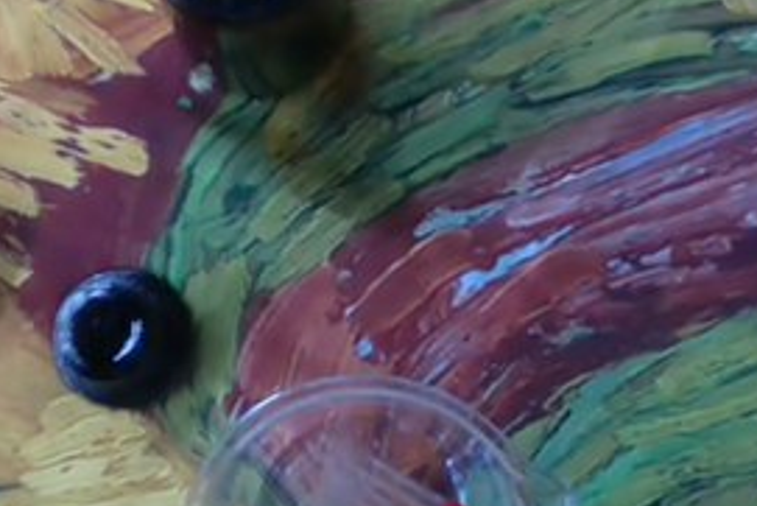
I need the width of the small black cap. About 4.2 centimetres.
